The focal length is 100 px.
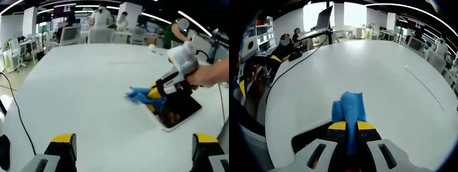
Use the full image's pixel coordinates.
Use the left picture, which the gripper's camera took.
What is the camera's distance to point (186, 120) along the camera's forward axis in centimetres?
24.3

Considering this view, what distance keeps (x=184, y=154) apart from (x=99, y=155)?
0.190 meters

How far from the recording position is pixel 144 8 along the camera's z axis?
4556 millimetres

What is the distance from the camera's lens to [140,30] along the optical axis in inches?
110.38

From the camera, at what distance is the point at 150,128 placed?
0.230 m

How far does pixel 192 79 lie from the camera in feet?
0.677

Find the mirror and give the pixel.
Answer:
(180, 111)

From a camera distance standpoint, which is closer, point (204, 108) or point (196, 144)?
point (196, 144)

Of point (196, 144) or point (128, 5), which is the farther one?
point (128, 5)

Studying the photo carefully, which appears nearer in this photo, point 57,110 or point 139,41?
point 57,110

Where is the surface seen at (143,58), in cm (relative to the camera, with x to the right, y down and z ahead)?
(20.2, -19.8, 70.7)

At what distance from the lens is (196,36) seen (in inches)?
35.51

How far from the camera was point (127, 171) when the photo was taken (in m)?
0.142

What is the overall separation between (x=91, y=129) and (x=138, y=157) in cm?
12.2

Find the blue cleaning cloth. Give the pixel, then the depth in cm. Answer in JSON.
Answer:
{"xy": [141, 95], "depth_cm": 29.7}

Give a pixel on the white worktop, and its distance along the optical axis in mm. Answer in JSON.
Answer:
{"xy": [92, 97], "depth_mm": 318}

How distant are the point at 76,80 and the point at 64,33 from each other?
5.584 ft

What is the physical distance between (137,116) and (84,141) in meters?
0.152

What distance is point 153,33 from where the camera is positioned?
4998 millimetres

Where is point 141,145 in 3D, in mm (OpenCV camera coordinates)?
(55, 129, 190)
